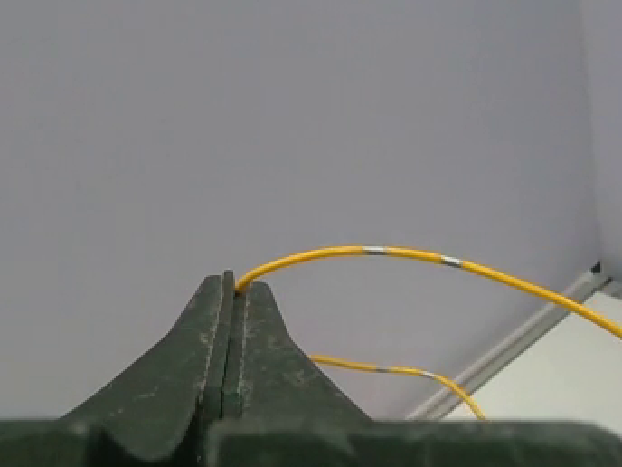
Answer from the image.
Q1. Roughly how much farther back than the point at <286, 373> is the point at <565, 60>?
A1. Depth-wise, the point at <565, 60> exceeds the point at <286, 373> by 0.853m.

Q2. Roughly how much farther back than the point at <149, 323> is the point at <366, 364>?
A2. Depth-wise, the point at <366, 364> exceeds the point at <149, 323> by 0.211m.

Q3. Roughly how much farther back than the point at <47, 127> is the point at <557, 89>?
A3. Depth-wise, the point at <557, 89> exceeds the point at <47, 127> by 0.386m.

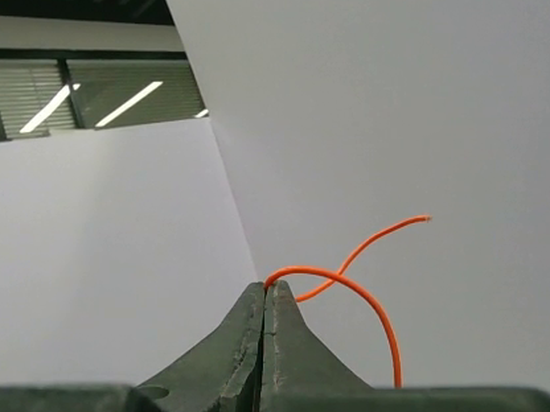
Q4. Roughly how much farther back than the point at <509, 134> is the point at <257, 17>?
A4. Depth-wise, the point at <257, 17> exceeds the point at <509, 134> by 0.232m.

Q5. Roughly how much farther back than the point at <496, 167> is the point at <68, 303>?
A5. Depth-wise, the point at <68, 303> exceeds the point at <496, 167> by 0.153m.

